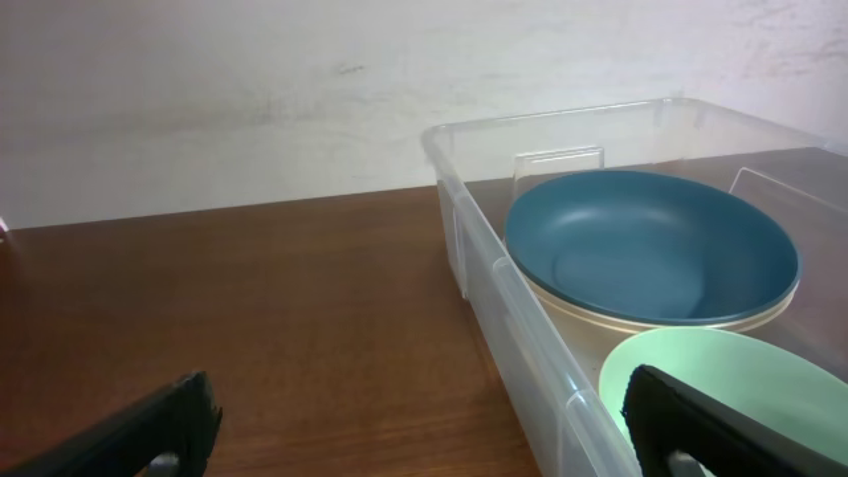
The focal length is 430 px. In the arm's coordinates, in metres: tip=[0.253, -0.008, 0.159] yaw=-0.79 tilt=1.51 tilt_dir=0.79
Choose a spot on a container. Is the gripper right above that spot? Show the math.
Container: pixel (778, 166)
Spot straight below the gripper: below the picture
Offset right in the picture: about 0.279 m
Offset up in the picture: about 0.263 m
Picture right, in the arm's axes = (cos(yaw), sin(yaw)) = (cos(-0.79), sin(-0.79)) = (0.704, -0.710)
Picture up, in the arm's axes = (-sin(yaw), cos(yaw)) = (0.710, 0.704)
Move = offset right * picture right + offset up * picture up = 0.279 * (0.704, -0.710) + 0.263 * (0.710, 0.704) = (0.383, -0.013) m
New position = tip + move = (0.253, -0.008) + (0.383, -0.013) = (0.636, -0.021) m
Distance to move = sqrt(0.383^2 + (-0.013)^2) = 0.383 m
Lined up (within 0.02 m)? 0.383 >= 0.02, so no
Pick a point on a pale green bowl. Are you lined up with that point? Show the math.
Pale green bowl: pixel (740, 370)
Spot straight below the gripper: below the picture
Offset right in the picture: about 0.169 m
Offset up in the picture: about 0.108 m
Picture right, in the arm's axes = (cos(yaw), sin(yaw)) = (cos(-0.79), sin(-0.79)) = (0.704, -0.710)
Picture up, in the arm's axes = (-sin(yaw), cos(yaw)) = (0.710, 0.704)
Move = offset right * picture right + offset up * picture up = 0.169 * (0.704, -0.710) + 0.108 * (0.710, 0.704) = (0.196, -0.044) m
New position = tip + move = (0.253, -0.008) + (0.196, -0.044) = (0.449, -0.052) m
Distance to move = sqrt(0.196^2 + (-0.044)^2) = 0.201 m
Lined up (within 0.02 m)? 0.201 >= 0.02, so no
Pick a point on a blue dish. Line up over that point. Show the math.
Blue dish: pixel (652, 249)
Spot straight below the gripper: below the picture
Offset right in the picture: about 0.193 m
Offset up in the picture: about 0.265 m
Picture right, in the arm's axes = (cos(yaw), sin(yaw)) = (cos(-0.79), sin(-0.79)) = (0.704, -0.710)
Picture up, in the arm's axes = (-sin(yaw), cos(yaw)) = (0.710, 0.704)
Move = offset right * picture right + offset up * picture up = 0.193 * (0.704, -0.710) + 0.265 * (0.710, 0.704) = (0.324, 0.050) m
New position = tip + move = (0.253, -0.008) + (0.324, 0.050) = (0.577, 0.042) m
Distance to move = sqrt(0.324^2 + 0.050^2) = 0.328 m
Already lined up (within 0.02 m)? 0.328 >= 0.02, so no
